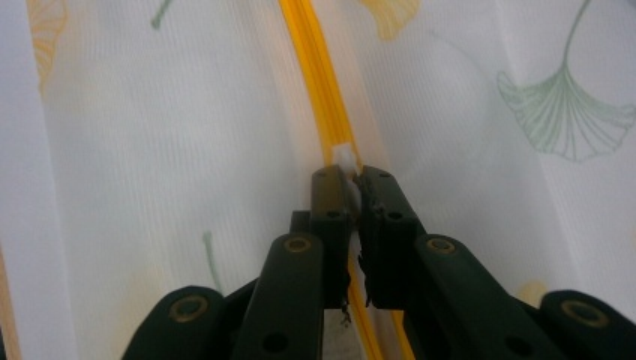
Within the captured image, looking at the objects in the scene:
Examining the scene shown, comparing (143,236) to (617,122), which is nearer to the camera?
(143,236)

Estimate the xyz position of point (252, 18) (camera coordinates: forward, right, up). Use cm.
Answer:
(10.3, -2.1, 5.1)

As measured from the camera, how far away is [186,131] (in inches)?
4.59

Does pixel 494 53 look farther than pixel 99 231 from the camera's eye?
Yes

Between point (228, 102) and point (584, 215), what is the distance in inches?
5.31

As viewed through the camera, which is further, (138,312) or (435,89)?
(435,89)

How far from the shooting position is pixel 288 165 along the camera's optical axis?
0.336 feet

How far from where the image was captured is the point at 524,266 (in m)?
0.11

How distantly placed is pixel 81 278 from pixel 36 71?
78 mm

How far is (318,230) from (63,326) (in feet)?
0.26

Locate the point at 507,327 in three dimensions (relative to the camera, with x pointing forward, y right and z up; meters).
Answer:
(0.050, 0.029, -0.023)

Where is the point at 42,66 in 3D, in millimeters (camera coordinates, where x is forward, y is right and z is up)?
(116, -99, 41)

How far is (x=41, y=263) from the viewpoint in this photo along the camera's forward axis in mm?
93

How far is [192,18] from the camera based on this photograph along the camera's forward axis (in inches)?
4.66

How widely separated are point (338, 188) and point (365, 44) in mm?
60

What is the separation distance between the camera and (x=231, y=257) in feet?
0.32

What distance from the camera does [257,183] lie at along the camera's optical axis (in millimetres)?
100

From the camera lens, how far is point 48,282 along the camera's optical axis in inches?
3.64

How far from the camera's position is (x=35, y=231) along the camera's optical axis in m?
0.09

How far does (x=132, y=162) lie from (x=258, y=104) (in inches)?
2.05

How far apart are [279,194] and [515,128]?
0.09 m
